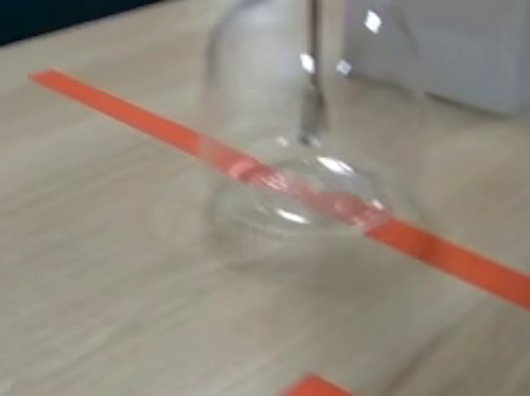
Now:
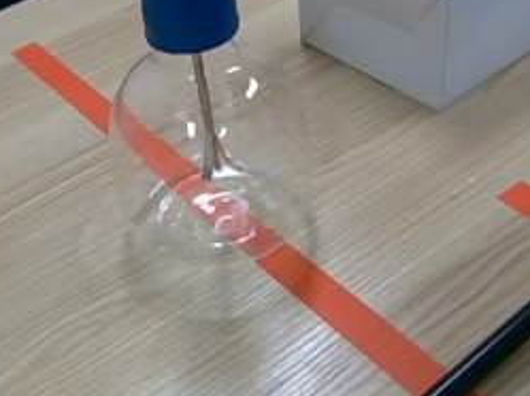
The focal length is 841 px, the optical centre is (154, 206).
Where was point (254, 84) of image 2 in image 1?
[374, 17]
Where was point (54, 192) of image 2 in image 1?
[106, 181]
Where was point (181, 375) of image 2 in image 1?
[316, 335]
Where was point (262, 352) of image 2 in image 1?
[407, 311]
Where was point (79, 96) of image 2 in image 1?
[113, 109]
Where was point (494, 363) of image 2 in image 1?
out of view
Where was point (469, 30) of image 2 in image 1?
out of view
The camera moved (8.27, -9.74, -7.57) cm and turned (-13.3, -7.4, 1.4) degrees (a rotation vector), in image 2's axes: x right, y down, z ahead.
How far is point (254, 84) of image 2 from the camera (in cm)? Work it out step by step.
In image 1: (374, 17)
Lens distortion: small
Without the rotation = (374, 17) rotated by (13.3, 7.4, -1.4) degrees = (513, -226)
Shift in y = -226 - 84 = -310 px
Pixels from centre = -226 - 206 = -432 px
Depth = (focal length * move down - pixels from centre * move ahead) / shift = (841 * (-9.74) - (-432) * (-7.57)) / (-310) = (-8191.34 - 3270.24) / (-310) = -11461.58 / (-310) = 37.0 cm
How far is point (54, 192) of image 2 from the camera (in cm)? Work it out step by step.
In image 1: (106, 181)
Lens distortion: small
Without the rotation = (106, 181) rotated by (13.3, 7.4, -1.4) degrees = (212, -20)
Shift in y = -20 - 192 = -212 px
Pixels from centre = -20 - 206 = -226 px
Depth = (focal length * move down - pixels from centre * move ahead) / shift = (841 * (-9.74) - (-226) * (-7.57)) / (-212) = (-8191.34 - 1710.82) / (-212) = -9902.16 / (-212) = 46.7 cm
